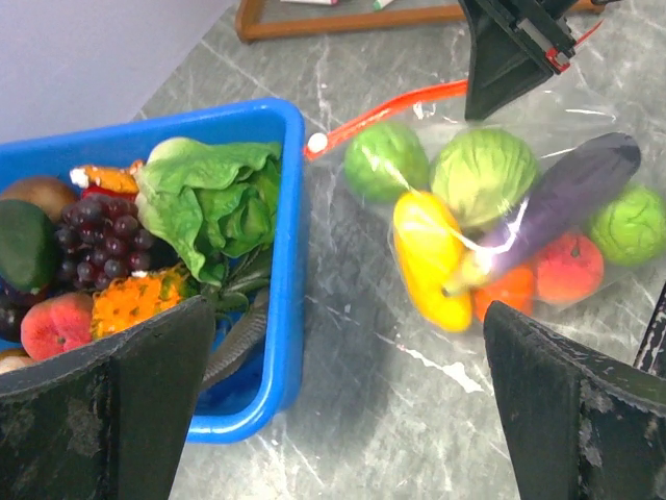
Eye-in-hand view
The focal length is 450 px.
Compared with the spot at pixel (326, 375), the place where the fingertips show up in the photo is higher.
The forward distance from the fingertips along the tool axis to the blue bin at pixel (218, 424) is 22mm.
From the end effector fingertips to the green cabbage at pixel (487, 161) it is 258mm.
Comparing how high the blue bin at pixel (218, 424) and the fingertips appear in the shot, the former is lower.
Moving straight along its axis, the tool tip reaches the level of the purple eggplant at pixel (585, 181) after 185mm.
